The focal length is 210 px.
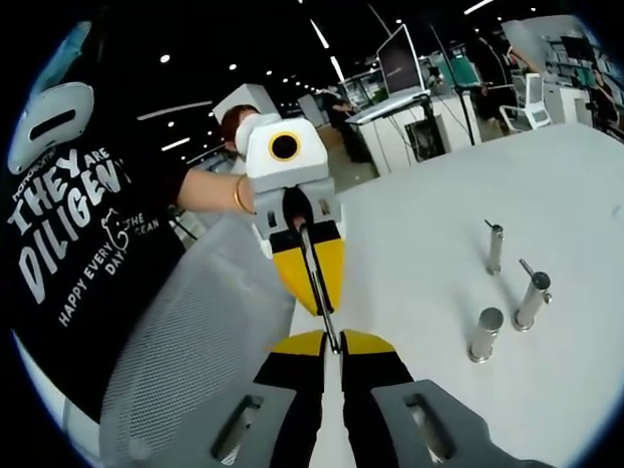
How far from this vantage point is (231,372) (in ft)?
0.732

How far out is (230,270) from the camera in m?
0.315

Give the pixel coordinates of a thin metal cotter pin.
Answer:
(329, 324)

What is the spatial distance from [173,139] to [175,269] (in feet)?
15.775

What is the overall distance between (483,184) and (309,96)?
15.528 ft

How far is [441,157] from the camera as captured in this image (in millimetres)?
467

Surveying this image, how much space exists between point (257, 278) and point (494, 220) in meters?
0.385

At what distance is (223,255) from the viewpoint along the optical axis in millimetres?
318

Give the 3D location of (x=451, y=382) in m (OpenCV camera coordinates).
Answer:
(0.119, 0.129, 0.119)

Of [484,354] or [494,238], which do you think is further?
[494,238]

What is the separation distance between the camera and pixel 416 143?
2.072m

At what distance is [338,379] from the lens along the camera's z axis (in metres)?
0.180

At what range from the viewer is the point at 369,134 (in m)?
1.740

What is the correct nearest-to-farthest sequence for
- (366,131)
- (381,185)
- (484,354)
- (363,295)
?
(484,354) → (363,295) → (381,185) → (366,131)

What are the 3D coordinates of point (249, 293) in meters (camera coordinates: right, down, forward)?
(-0.100, 0.093, 0.317)

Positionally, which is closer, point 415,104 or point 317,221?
point 317,221

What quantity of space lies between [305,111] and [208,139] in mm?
2338

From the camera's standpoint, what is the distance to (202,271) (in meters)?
0.280
